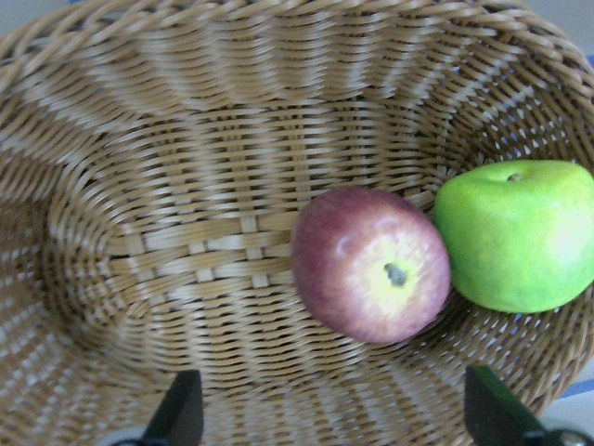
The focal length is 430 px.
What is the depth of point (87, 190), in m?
0.22
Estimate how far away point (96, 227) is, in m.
0.22
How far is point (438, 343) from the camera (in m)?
0.27
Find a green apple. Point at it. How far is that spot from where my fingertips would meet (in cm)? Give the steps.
Where the fingertips would meet: pixel (330, 378), depth ≈ 16.0 cm
Green apple: pixel (514, 220), depth ≈ 18.8 cm
Forward = object depth - fingertip depth = 18.8 - 16.0 = 2.8 cm
Right of the fingertips ≈ 8.2 cm
Down from the fingertips ≈ -5.9 cm
Straight-line distance = sqrt(forward^2 + right^2 + down^2) = sqrt(2.8^2 + 8.2^2 + (-5.9)^2) = 10.5 cm
